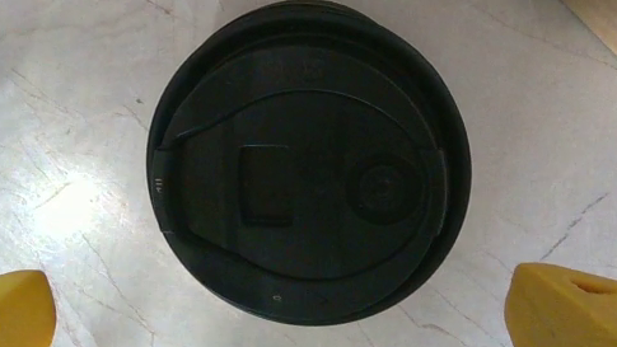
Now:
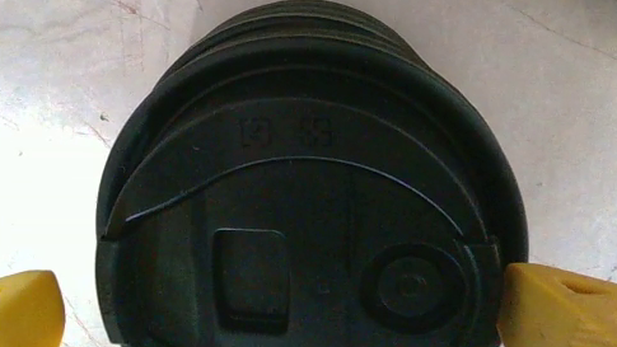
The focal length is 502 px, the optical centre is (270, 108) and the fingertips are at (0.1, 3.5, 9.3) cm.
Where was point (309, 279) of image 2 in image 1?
[308, 183]
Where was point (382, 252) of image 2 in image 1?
[361, 161]
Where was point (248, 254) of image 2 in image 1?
[263, 168]
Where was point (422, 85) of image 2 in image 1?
[390, 45]
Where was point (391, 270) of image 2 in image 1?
[368, 175]
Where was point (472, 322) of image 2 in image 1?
[427, 210]
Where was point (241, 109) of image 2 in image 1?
[262, 55]
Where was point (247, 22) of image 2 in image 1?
[262, 9]
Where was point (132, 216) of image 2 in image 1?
[181, 133]
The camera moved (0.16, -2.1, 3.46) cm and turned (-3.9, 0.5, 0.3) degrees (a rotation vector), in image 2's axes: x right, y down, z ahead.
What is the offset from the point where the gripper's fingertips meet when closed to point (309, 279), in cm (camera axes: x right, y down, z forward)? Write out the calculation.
Same point in image 1: (308, 183)
Lens distortion: small
With the camera's turn undone = (308, 183) rotated by (3.9, -0.5, -0.3) degrees = (304, 148)
Parallax in y = 148 - 279 = -131 px
Pixels from centre = 148 - 108 = 40 px
Depth = (focal length * move down - pixels from centre * move ahead) / parallax = (502 * (-2.1) - 40 * 3.46) / (-131) = (-1054.2 - 138.4) / (-131) = -1192.6 / (-131) = 9.1 cm
Right of the camera = (x - centre x) * depth / focal length = (309 - 270) * 9.1 / 502 = 0.7 cm
Down from the camera = (y - centre y) * depth / focal length = (279 - 108) * 9.1 / 502 = 3.1 cm
Offset = (right, down, depth) - fingertips = (0.7, 3.1, 9.1) - (0.1, 3.5, 9.3) = (0.6, -0.4, -0.2) cm
Between the fingers? yes
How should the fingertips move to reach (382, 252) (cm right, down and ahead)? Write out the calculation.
Same point in image 1: (361, 161)
Lens distortion: small
With the camera's turn undone = (361, 161) rotated by (3.9, -0.5, -0.3) degrees = (356, 126)
Parallax in y = 126 - 252 = -126 px
Pixels from centre = 126 - 108 = 18 px
Depth = (focal length * move down - pixels from centre * move ahead) / parallax = (502 * (-2.1) - 18 * 3.46) / (-126) = (-1054.2 - 62.28) / (-126) = -1116.48 / (-126) = 8.9 cm
Right of the camera = (x - centre x) * depth / focal length = (382 - 270) * 8.9 / 502 = 2.0 cm
Down from the camera = (y - centre y) * depth / focal length = (252 - 108) * 8.9 / 502 = 2.6 cm
Offset = (right, down, depth) - fingertips = (2.0, 2.6, 8.9) - (0.1, 3.5, 9.3) = (1.9, -0.9, -0.4) cm
Between the fingers? maybe
